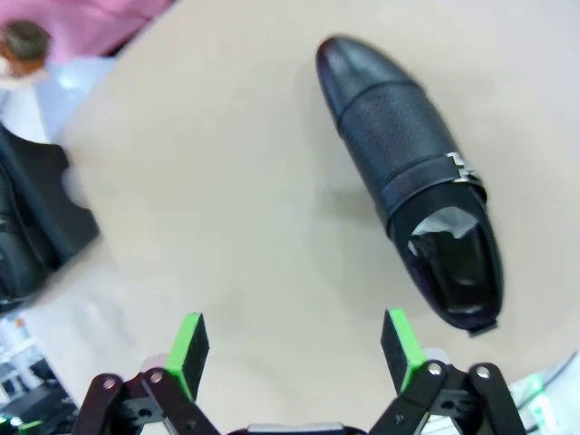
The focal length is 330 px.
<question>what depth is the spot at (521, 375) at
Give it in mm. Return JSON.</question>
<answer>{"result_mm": 289}</answer>
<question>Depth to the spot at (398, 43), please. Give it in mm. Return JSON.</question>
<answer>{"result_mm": 260}</answer>
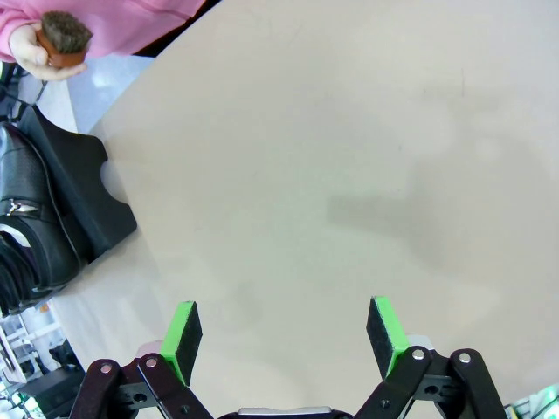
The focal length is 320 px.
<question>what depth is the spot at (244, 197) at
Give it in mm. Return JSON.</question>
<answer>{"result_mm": 351}</answer>
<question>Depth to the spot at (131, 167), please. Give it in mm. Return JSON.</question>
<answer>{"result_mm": 418}</answer>
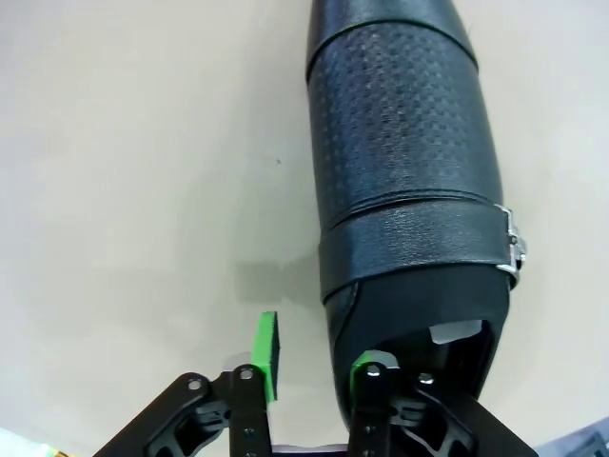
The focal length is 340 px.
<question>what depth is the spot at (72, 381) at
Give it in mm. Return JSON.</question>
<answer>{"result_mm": 241}</answer>
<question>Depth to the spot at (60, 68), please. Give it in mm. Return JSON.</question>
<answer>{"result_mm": 160}</answer>
